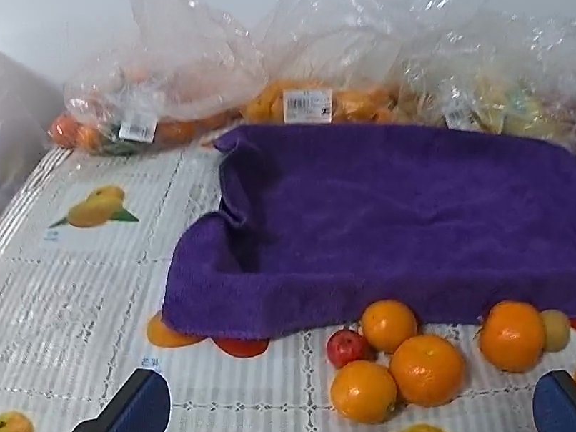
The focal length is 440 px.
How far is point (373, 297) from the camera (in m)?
0.27
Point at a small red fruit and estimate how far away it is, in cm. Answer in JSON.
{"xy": [347, 347], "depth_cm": 24.5}
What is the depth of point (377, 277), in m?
0.26
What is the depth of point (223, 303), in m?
0.25
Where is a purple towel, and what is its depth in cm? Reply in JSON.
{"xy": [409, 218], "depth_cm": 35.7}
